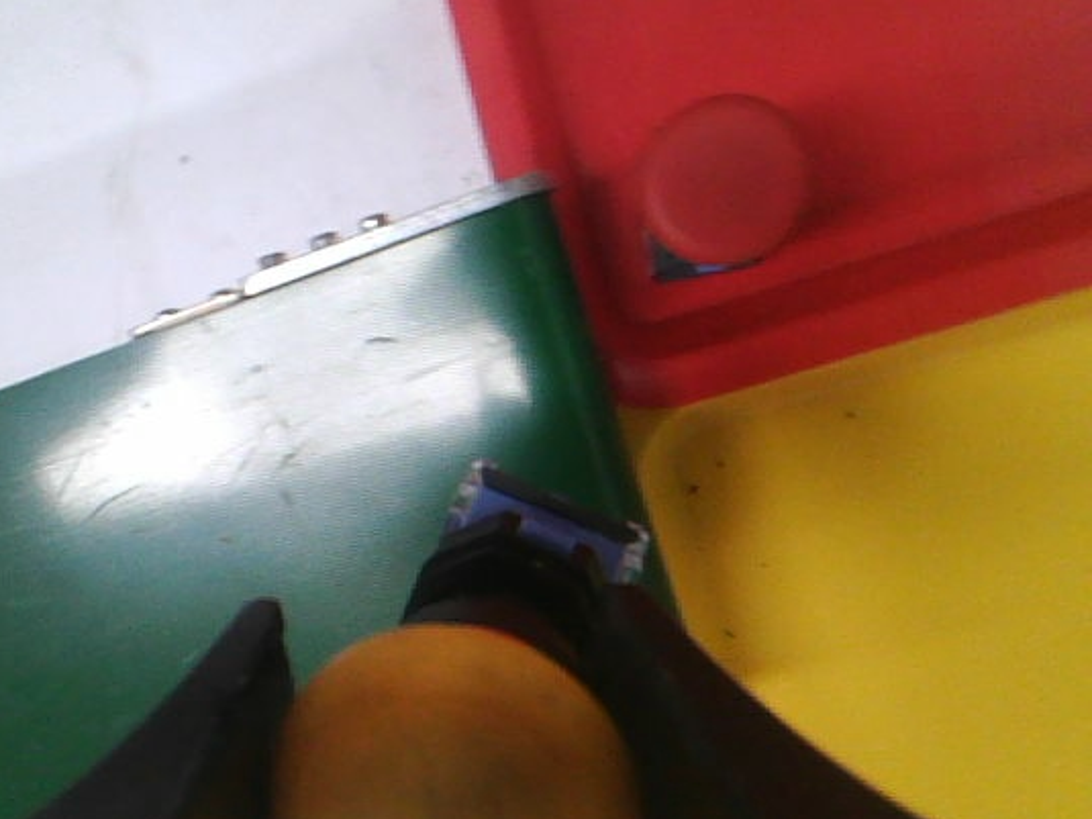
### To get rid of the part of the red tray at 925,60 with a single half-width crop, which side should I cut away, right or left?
right

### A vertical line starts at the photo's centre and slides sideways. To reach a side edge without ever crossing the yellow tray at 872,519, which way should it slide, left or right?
left

